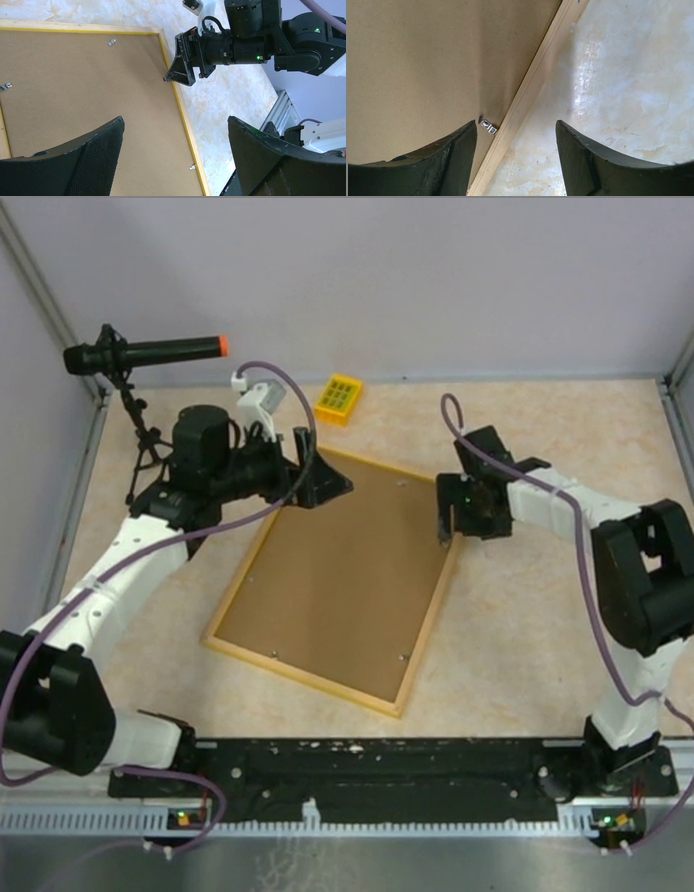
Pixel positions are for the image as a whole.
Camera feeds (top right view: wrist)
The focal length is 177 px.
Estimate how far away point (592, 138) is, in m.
0.17
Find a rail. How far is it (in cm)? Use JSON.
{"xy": [539, 69], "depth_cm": 14.7}
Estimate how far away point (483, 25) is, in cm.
13.8
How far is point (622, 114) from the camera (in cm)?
15.6
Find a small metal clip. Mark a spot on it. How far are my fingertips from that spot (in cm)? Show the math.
Where the fingertips would meet: pixel (516, 123), depth ~ 14.9 cm
Small metal clip: pixel (487, 126), depth ~ 17.4 cm
Ahead = object depth - fingertip depth = 17.4 - 14.9 = 2.5 cm
Right of the fingertips ~ -2.9 cm
Down from the fingertips ~ 0.6 cm
Total distance = sqrt(ahead**2 + right**2 + down**2) = sqrt(2.5**2 + (-2.9)**2 + 0.6**2) = 3.9 cm
